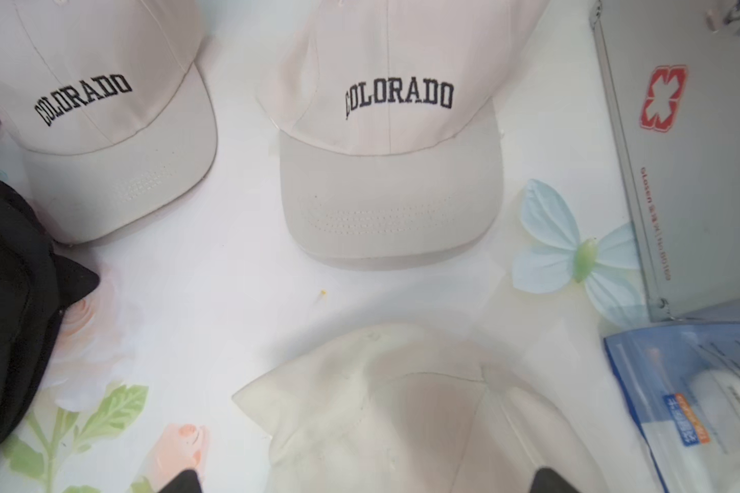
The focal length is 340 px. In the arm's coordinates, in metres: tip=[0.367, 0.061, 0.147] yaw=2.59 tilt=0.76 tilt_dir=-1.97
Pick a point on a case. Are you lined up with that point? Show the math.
Case: pixel (738, 160)
Where the gripper would land if lowered vertically: (389, 444)
Offset right in the picture ≈ 0.169 m
Offset up in the picture ≈ 0.125 m
Picture right, in the arm's axes = (cos(yaw), sin(yaw)) = (cos(2.59), sin(2.59)) = (-0.852, 0.524)
Picture up, in the arm's axes = (-sin(yaw), cos(yaw)) = (-0.524, -0.852)
Move = offset right · picture right + offset up · picture up = 0.169 · (-0.852, 0.524) + 0.125 · (-0.524, -0.852) = (-0.209, -0.018) m
Target = tip + move = (0.367, 0.061) + (-0.209, -0.018) = (0.158, 0.043) m
Length of the move = √((-0.209)² + (-0.018)²) = 0.210 m
Lined up (within 0.02 m)? 0.210 ≥ 0.02, so no
